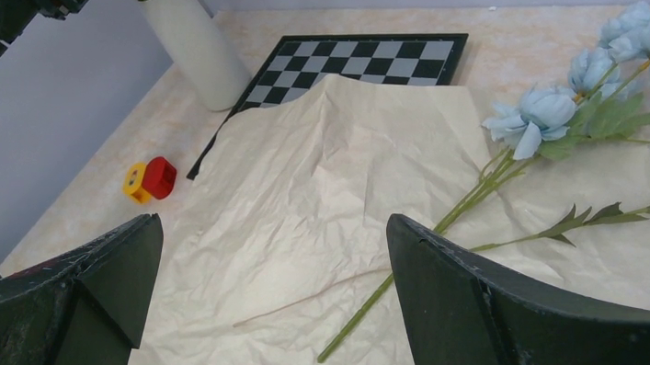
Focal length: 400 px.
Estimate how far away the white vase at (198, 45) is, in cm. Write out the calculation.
Real span: about 8.6 cm
Endpoints: (175, 62), (220, 30)
Span in pixels = sqrt((220 - 175)^2 + (62 - 30)^2) = 55 px
Distance = focal length * real span / span in pixels = 400 * 8.6 / 55 = 62.5 cm
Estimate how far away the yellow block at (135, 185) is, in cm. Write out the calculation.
Real span: about 6.3 cm
Endpoints: (132, 166), (139, 203)
Span in pixels = sqrt((139 - 132)^2 + (203 - 166)^2) = 38 px
Distance = focal length * real span / span in pixels = 400 * 6.3 / 38 = 66.3 cm
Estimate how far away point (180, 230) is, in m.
0.531
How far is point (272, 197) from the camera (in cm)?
47.7
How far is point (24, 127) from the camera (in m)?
0.730
